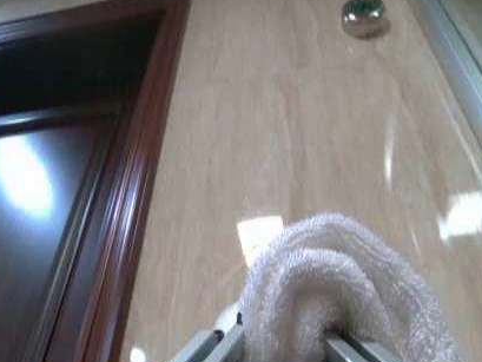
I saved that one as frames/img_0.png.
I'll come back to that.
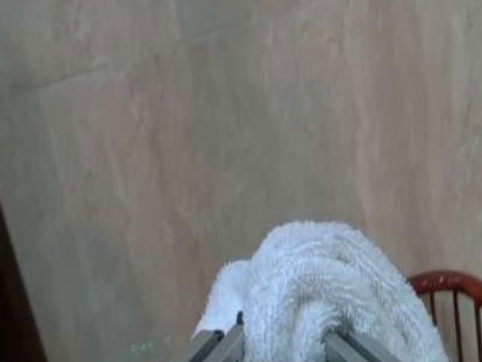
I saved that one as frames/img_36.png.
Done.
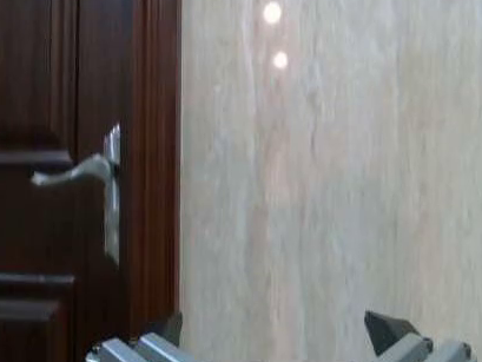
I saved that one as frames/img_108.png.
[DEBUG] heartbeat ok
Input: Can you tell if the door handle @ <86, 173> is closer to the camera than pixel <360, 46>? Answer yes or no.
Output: No
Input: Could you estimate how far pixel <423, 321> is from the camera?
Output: 39.3 cm
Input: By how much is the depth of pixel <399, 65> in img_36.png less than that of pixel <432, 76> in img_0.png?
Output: 26.9 cm
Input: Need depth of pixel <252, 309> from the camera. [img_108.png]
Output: 42.1 cm
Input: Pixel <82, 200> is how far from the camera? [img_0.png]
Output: 81.9 cm
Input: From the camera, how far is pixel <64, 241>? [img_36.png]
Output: 42.5 cm
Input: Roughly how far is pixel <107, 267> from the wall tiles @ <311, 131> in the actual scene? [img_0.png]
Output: 36.2 cm
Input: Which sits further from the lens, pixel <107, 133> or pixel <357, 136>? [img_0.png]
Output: Pixel <107, 133>
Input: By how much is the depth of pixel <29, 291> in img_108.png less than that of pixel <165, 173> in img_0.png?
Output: 10.1 cm
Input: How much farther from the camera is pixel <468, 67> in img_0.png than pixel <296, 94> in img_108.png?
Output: 18.4 cm
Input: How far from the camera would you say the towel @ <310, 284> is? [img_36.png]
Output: 16.2 cm
